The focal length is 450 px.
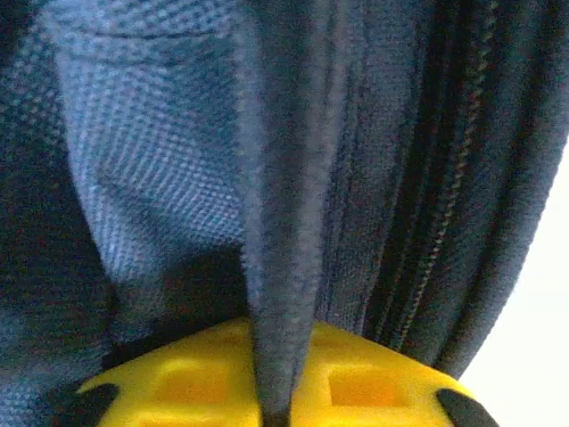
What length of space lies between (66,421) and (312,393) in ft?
0.10

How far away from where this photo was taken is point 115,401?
6.0cm

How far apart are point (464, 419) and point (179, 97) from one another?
0.06 meters

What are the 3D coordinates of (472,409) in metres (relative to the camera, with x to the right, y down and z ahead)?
(0.025, 0.026, 0.060)

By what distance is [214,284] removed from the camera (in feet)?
0.25

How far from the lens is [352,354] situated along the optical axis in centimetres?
7.3

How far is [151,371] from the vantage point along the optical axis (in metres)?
0.07

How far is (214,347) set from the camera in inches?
2.91

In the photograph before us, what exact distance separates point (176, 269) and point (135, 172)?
0.061 feet

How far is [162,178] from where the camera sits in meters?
0.06

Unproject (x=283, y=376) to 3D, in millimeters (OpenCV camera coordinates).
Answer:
(0, 22, 60)

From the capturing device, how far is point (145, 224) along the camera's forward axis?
0.222ft

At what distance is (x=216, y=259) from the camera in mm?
74

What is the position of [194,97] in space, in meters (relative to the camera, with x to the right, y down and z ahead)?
(-0.012, -0.015, 0.057)

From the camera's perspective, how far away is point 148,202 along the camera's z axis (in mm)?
65
